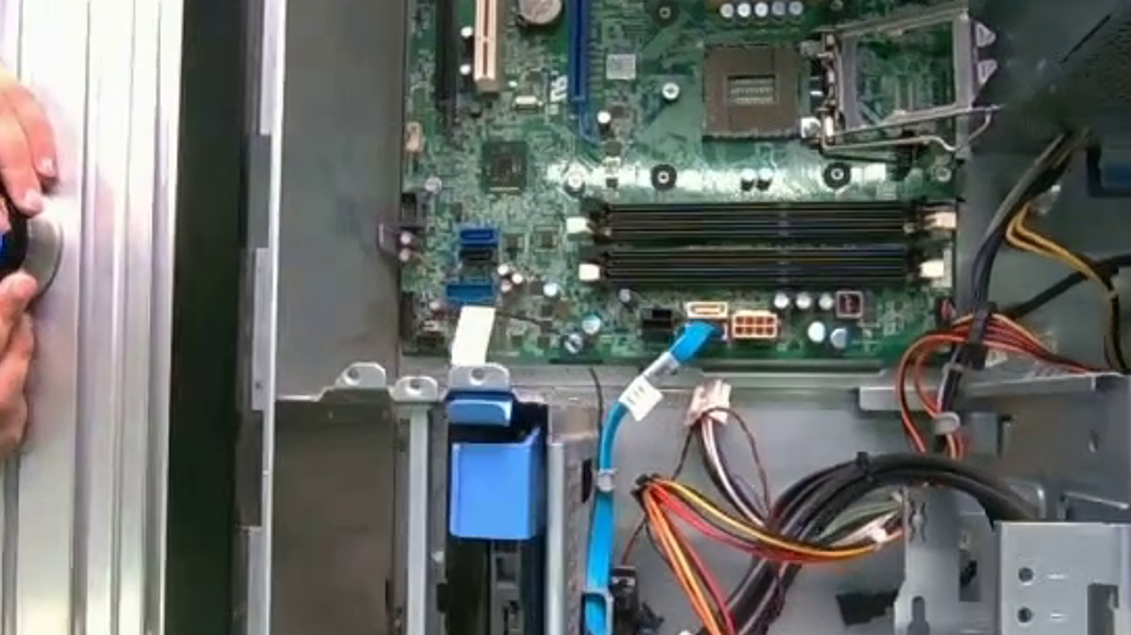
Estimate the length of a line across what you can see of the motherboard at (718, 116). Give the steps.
True size ≈ 24.2 cm
Edge pixels: (408, 114), (964, 118)
Apparent size = √((964 − 408)² + (118 − 114)²) = 556 px
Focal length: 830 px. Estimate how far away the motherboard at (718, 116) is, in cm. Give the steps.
Distance from the camera = focal length × true size / apparent size = 830 × 24.2 / 556 = 36.1 cm
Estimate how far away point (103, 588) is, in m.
0.41
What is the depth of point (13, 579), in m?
0.42
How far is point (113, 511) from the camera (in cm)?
41.2
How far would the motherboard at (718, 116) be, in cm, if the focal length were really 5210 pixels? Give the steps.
Distance from the camera = focal length × true size / apparent size = 5210 × 24.2 / 556 = 226.8 cm
